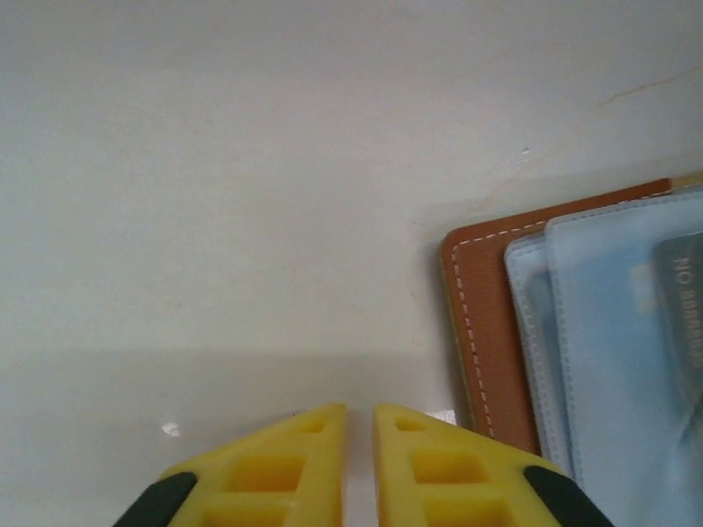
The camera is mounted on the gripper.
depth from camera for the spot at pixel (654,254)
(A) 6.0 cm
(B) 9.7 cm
B
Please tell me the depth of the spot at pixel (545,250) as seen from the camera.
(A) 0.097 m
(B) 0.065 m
A
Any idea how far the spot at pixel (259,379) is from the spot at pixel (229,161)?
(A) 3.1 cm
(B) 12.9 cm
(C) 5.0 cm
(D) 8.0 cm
C
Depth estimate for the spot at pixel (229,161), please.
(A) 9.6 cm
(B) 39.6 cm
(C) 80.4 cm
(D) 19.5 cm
A
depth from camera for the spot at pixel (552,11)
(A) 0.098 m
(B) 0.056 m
A
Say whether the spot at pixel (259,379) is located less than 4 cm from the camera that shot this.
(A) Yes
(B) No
B
